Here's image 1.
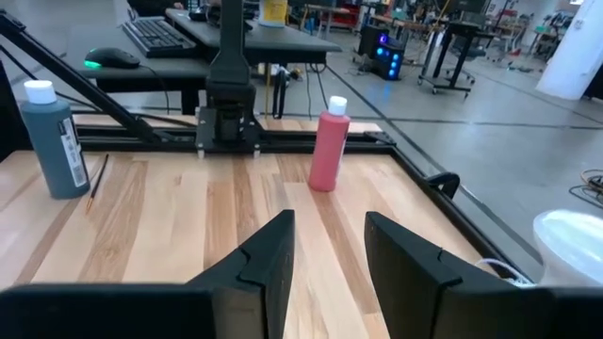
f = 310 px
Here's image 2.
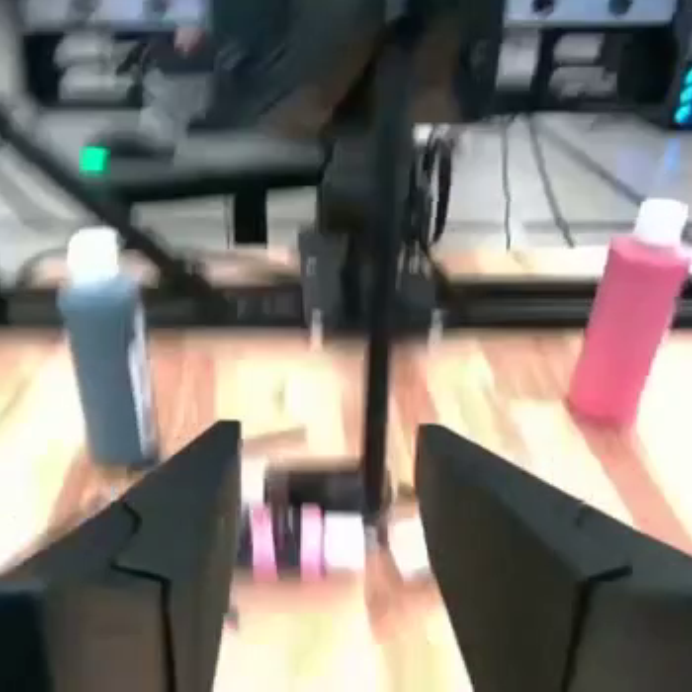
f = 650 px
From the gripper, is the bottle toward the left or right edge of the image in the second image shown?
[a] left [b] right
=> b
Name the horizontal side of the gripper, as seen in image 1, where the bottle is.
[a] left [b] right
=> a
